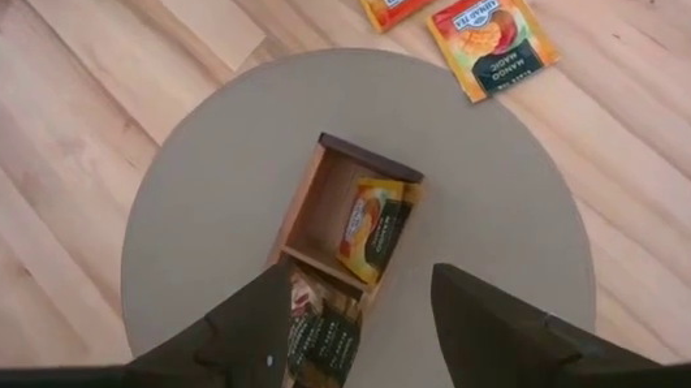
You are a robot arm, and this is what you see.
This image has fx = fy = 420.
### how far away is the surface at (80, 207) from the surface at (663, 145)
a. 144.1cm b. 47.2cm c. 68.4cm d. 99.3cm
b. 47.2cm

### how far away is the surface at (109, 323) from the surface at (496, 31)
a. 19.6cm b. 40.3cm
b. 40.3cm

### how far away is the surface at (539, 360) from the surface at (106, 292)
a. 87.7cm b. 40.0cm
b. 40.0cm

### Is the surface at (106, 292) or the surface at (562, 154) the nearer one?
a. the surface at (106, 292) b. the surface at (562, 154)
b. the surface at (562, 154)

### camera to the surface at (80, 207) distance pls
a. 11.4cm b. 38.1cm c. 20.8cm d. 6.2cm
b. 38.1cm

